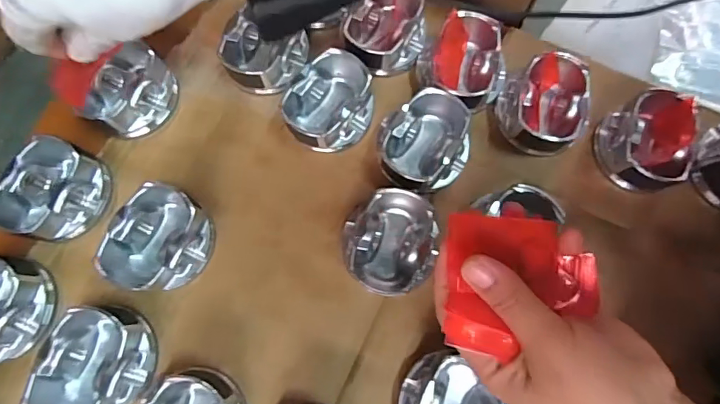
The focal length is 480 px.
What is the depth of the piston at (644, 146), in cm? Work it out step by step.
Edges: (592, 140), (696, 140)
Real size ≈ 7.9 cm
Size in pixels = 696 - 592 = 104 px
Distance = focal length * real size / size in pixels = 480 * 7.9 / 104 = 36.5 cm
